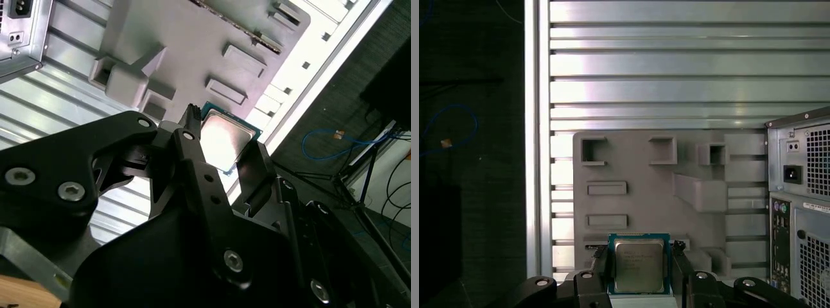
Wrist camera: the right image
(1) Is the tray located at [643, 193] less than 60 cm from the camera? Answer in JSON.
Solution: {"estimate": true}
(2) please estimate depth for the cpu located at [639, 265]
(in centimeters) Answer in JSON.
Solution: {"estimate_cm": 15.0}
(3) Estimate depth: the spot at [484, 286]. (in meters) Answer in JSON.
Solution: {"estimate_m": 1.202}
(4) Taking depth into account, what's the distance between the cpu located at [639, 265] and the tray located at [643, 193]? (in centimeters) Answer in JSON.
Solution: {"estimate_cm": 21.7}
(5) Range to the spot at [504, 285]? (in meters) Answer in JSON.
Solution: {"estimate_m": 1.201}
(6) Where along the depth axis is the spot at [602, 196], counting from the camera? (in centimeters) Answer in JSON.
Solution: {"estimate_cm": 36.4}
